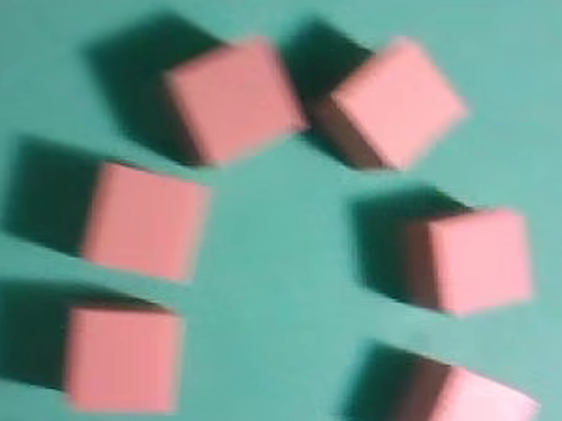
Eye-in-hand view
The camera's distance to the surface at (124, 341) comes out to 27cm.
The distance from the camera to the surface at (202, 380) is 30cm.
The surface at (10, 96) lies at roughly 28cm from the camera.
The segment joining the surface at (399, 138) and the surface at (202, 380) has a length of 10cm.
